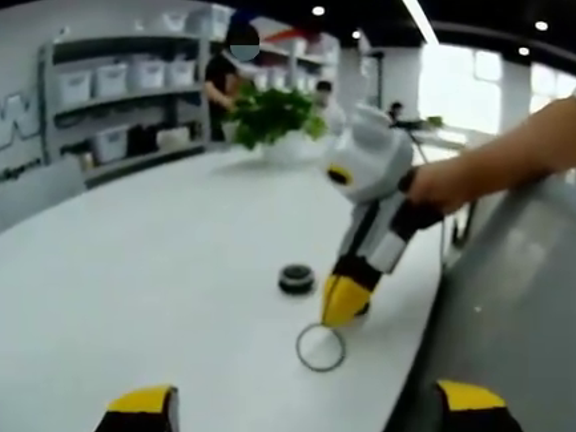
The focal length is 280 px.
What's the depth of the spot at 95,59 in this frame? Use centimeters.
roughly 185.3 cm
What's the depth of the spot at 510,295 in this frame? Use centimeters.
roughly 19.4 cm
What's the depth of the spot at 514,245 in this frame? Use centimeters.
roughly 22.6 cm
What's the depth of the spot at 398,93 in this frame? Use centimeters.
roughly 466.4 cm
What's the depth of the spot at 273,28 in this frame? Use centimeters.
roughly 352.7 cm
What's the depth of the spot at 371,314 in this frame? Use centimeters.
roughly 27.8 cm
